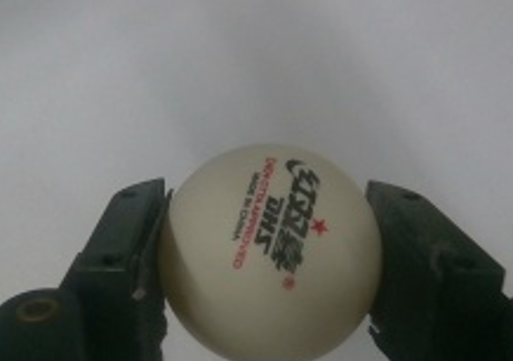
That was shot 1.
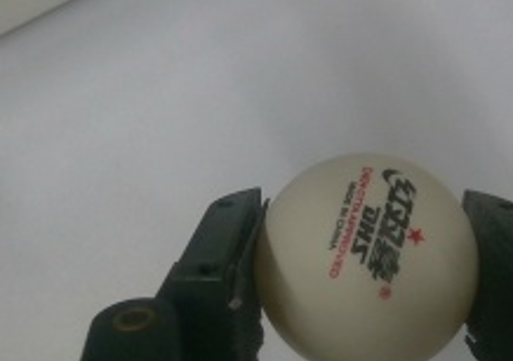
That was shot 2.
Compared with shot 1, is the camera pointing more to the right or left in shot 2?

Left

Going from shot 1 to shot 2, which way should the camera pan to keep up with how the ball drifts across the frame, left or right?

Right

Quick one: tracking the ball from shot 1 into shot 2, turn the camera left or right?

Right

